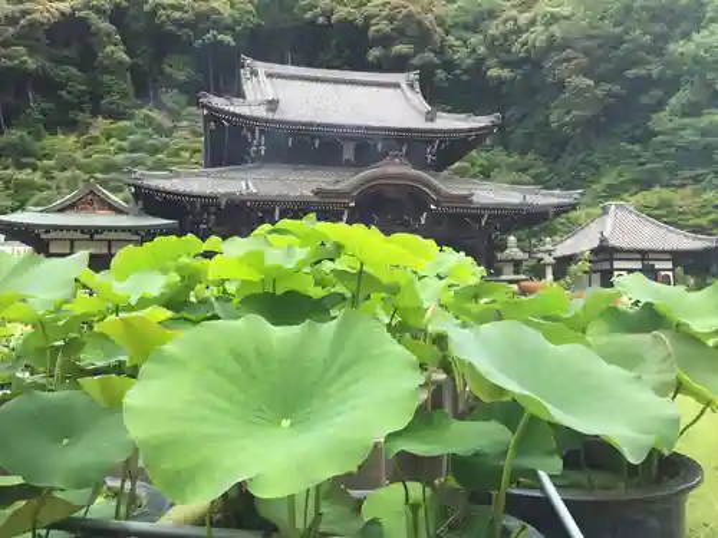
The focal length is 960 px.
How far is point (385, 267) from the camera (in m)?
2.75
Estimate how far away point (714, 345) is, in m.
2.74
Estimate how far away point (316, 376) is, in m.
2.55
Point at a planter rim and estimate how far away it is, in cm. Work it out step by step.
Position in the image: (635, 494)
Opposite edges: (510, 492), (702, 477)
Size in the image = sqrt((702 - 510)^2 + (492 - 477)^2) = 193 px
True size ≈ 55.0 cm
Distance from the camera = focal length * true size / size in the image = 960 * 55.0 / 193 = 273.6 cm
